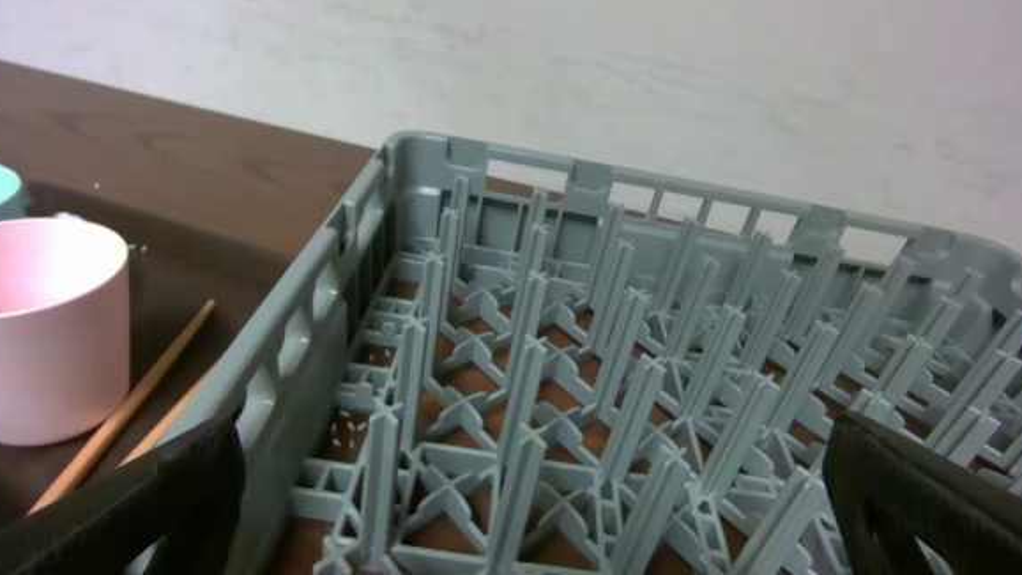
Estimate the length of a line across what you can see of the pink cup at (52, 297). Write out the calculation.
Actual size ≈ 10.3 cm
Endpoints: (52, 216), (52, 443)
Size in pixels = 443 - 216 = 227 px
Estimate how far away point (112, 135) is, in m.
0.549
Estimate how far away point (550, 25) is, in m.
0.545
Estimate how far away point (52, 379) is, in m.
0.240
